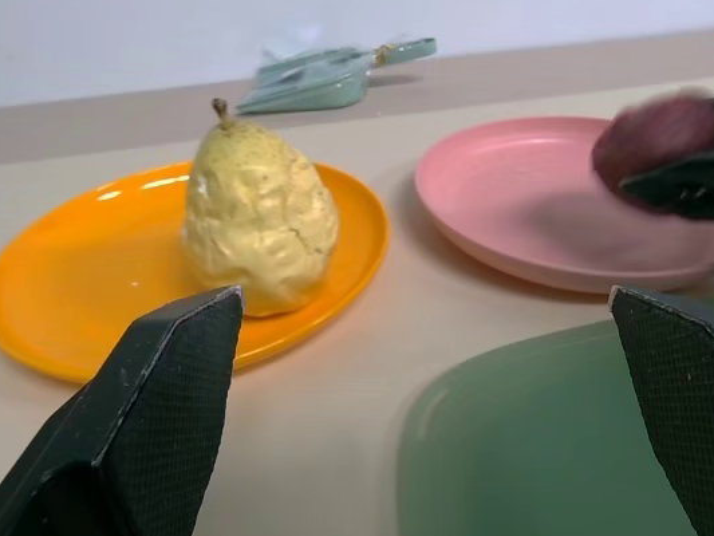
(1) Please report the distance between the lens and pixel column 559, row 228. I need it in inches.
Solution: 11.4 inches, roughly.
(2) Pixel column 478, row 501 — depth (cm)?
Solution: 16.5 centimeters from the camera.
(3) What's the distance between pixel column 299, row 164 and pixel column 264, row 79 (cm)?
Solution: They're about 38.9 centimeters apart.
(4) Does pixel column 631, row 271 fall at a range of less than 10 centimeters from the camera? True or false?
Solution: False.
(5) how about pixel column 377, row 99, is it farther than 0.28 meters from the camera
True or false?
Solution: True.
